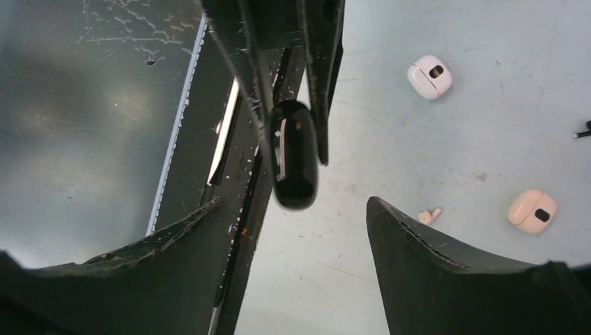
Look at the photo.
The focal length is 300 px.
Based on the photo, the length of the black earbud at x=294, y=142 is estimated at 51 millimeters.
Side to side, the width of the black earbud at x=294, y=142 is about 21 millimeters.
